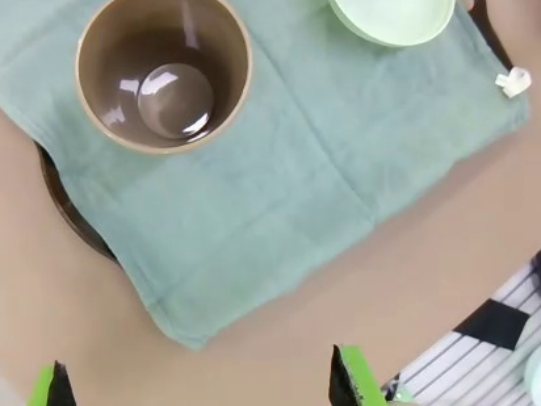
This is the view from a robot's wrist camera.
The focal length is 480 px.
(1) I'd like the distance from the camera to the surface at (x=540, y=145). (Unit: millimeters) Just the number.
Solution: 447
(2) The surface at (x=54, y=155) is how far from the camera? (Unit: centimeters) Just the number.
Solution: 35.5
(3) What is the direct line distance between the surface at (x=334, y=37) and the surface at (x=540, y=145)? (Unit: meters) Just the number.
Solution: 0.249
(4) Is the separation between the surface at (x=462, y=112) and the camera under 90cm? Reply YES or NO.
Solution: YES
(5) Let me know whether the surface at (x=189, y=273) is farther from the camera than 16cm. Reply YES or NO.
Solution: YES
